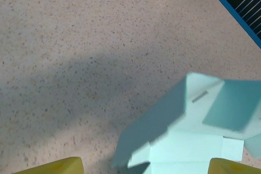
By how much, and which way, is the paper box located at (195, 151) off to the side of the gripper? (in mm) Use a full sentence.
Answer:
The horizontal offset in the image from the tool tip to the paper box located at (195, 151) is 73 millimeters to the right.
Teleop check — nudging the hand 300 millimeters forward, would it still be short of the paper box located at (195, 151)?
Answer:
no
